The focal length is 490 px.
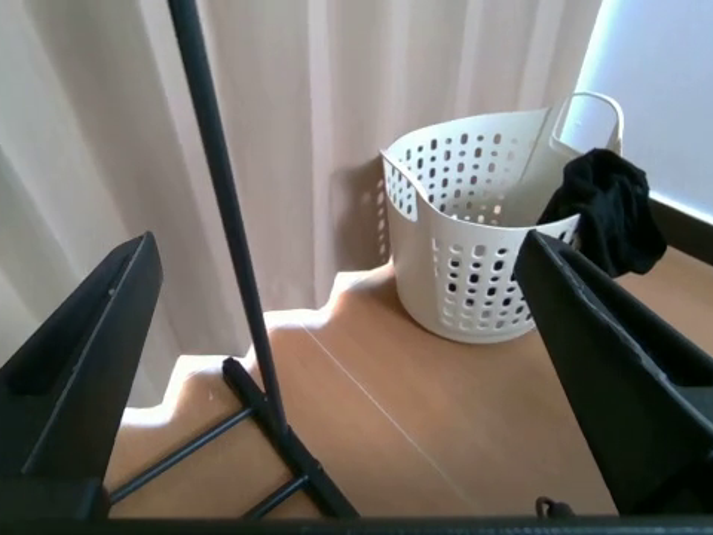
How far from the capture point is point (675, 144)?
1136mm

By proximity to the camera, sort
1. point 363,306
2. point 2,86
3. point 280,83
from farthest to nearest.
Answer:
point 363,306, point 280,83, point 2,86

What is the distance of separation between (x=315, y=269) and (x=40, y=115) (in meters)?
0.557

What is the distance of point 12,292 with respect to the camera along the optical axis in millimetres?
627

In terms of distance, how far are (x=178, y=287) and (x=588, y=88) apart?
3.471 feet

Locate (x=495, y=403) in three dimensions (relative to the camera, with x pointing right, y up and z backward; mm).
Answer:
(251, -249, -920)

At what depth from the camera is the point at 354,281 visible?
3.781ft

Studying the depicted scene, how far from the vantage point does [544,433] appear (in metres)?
0.878

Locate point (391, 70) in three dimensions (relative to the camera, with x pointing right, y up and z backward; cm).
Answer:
(5.8, 34.2, -85.2)

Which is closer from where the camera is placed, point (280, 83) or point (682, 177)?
point (280, 83)

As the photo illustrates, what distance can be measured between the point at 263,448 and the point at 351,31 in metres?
0.716

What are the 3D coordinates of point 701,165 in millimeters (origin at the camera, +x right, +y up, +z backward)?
(734, 218, -1115)

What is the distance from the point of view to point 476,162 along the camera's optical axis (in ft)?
3.645

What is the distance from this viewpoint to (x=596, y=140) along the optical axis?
97.7 cm

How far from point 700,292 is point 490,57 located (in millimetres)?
679

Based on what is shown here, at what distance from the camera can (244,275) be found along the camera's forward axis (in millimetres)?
566

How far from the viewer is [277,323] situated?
1.059m

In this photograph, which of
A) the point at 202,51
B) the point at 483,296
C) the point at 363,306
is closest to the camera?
the point at 202,51

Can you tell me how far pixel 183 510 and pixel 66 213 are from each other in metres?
0.508

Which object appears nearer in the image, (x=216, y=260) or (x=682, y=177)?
(x=216, y=260)

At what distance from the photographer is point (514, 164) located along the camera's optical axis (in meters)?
1.099

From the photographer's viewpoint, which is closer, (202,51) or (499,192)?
(202,51)

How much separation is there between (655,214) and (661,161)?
130 mm
